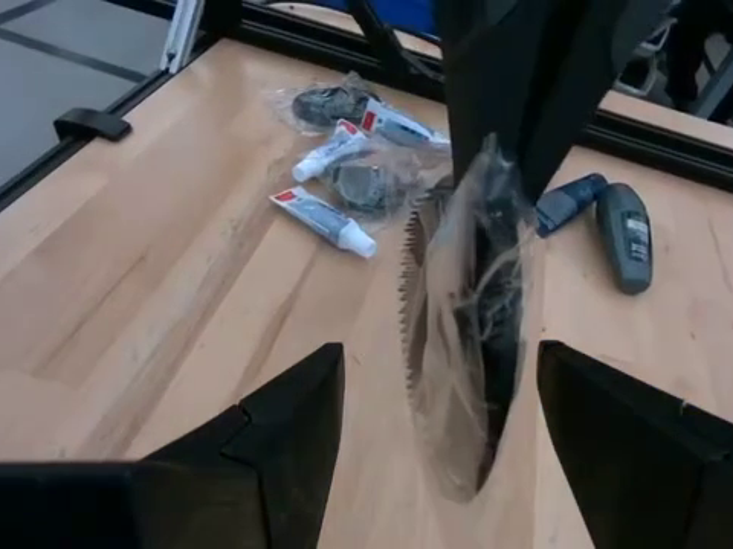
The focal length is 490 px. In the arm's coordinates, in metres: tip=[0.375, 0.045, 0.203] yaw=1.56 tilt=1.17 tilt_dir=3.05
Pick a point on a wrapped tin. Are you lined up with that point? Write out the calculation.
Wrapped tin: at (464, 330)
Spot straight below the gripper: (440, 360)
Offset right in the picture ≈ 0.001 m
Offset up in the picture ≈ -0.003 m
Picture right, in the arm's axes = (cos(yaw), sin(yaw)) = (cos(1.56), sin(1.56)) = (0.011, 1.000)
Picture up, in the arm's axes = (-sin(yaw), cos(yaw)) = (-1.000, 0.011)
Move = offset right × picture right + offset up × picture up = 0.001 × (0.011, 1.000) + (-0.003) × (-1.000, 0.011) = (0.003, 0.001) m
New position = tip + move = (0.375, 0.045) + (0.003, 0.001) = (0.378, 0.046) m
Distance to move = √(0.003² + 0.001²) = 0.003 m
Lined up (within 0.02 m)? 0.003 < 0.02, so yes
